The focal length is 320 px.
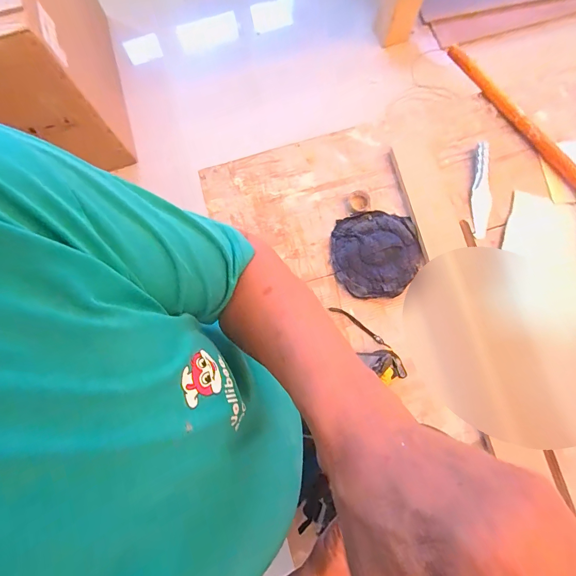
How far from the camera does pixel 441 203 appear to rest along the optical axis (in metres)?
0.648

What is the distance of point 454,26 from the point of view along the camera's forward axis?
181.3cm

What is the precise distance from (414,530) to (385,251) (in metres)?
0.540

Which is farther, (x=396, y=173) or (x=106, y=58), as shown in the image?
(x=106, y=58)

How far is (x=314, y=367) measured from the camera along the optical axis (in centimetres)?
20.7

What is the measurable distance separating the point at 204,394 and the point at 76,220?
0.131 m

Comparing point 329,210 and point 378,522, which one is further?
point 329,210

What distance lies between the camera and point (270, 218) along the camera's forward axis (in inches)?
25.77

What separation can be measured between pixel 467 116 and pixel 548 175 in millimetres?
205

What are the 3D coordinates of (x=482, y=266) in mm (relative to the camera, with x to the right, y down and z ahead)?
(372, -41, 617)

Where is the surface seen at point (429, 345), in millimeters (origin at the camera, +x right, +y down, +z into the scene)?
(256, 104, 585)

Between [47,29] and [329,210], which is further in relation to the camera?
[47,29]

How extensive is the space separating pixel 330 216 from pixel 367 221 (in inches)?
2.91

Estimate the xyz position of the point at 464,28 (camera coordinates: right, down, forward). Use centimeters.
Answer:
(98.4, -144.4, 179.8)

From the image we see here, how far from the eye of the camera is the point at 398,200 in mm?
656

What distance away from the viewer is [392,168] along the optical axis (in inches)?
26.50

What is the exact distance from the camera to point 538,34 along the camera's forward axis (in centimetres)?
170.6

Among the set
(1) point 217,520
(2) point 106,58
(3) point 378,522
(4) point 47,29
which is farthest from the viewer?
(2) point 106,58

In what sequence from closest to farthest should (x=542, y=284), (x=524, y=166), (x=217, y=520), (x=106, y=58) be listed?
(x=217, y=520) → (x=542, y=284) → (x=524, y=166) → (x=106, y=58)

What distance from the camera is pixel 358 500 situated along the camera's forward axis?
14.1 centimetres

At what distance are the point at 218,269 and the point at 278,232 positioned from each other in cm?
40.7

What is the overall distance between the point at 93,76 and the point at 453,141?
1846 mm

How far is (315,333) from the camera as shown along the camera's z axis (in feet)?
0.776
